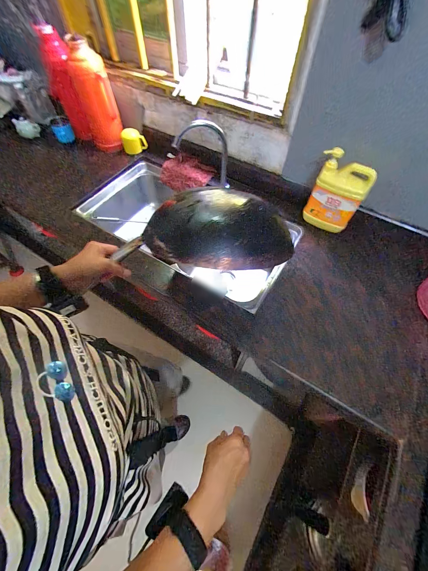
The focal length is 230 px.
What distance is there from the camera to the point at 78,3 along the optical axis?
0.81 meters

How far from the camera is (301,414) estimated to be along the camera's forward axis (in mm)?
1113

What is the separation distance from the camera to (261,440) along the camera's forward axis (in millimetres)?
1144

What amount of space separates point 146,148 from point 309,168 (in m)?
0.68

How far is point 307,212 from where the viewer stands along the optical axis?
0.79 meters

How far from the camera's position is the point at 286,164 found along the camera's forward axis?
816mm

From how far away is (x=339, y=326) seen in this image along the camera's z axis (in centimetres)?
64.8

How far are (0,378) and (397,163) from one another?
1.01 m

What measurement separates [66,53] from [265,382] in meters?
1.57

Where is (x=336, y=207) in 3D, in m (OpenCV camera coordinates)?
(0.385, -0.244, 0.730)

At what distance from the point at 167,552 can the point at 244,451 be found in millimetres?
172

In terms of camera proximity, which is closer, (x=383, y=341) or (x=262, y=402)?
(x=383, y=341)

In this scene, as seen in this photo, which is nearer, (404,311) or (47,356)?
(47,356)

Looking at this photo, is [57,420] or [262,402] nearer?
[57,420]

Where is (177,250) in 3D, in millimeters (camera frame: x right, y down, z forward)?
(-71, -67, 448)

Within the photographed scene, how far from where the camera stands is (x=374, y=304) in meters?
0.68

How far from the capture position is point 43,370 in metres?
0.22

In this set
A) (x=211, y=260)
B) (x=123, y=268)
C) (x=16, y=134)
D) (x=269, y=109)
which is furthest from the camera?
(x=16, y=134)

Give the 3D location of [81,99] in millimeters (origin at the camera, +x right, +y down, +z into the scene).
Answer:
(-524, -733, 918)

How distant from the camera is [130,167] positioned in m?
1.00

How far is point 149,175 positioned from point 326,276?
32.99 inches

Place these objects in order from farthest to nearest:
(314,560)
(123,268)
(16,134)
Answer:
(16,134)
(314,560)
(123,268)

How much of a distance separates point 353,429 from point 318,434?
0.15 meters
